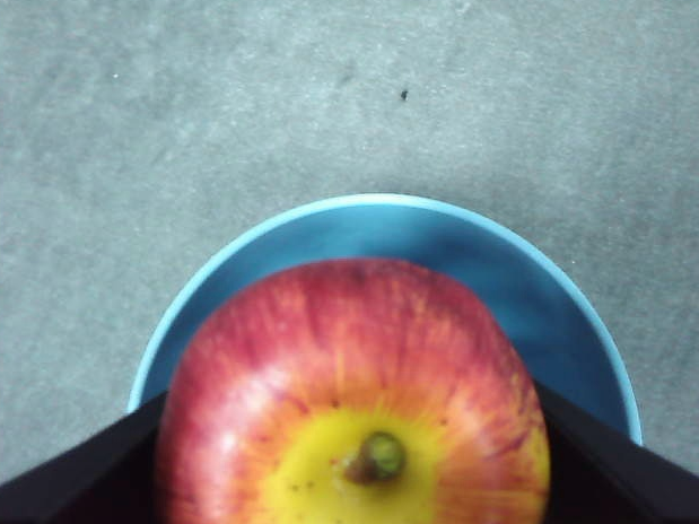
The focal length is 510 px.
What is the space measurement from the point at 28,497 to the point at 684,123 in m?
0.22

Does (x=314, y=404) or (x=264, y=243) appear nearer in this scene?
(x=314, y=404)

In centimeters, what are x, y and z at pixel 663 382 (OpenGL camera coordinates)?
(10.5, -4.0, -17.0)

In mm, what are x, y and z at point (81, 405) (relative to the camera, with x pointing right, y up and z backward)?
(-95, -51, -184)

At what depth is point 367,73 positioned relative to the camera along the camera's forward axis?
20.4 centimetres

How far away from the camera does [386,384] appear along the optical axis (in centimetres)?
7.3

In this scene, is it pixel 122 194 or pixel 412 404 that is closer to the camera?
pixel 412 404

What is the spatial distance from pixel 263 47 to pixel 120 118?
65 mm

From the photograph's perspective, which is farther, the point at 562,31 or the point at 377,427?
the point at 562,31

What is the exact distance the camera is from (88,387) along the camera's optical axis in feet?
0.61

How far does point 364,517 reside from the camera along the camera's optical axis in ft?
0.23

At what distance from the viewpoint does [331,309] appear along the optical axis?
7.8 centimetres

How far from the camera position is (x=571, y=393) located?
0.436ft

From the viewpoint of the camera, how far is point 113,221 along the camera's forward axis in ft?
0.65

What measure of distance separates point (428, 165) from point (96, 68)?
0.470ft

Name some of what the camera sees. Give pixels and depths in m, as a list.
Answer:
- red-and-yellow apple (358, 389): 0.073 m
- blue bowl (436, 234): 0.140 m

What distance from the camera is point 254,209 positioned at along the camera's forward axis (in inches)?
7.67

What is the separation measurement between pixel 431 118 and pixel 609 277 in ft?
0.29
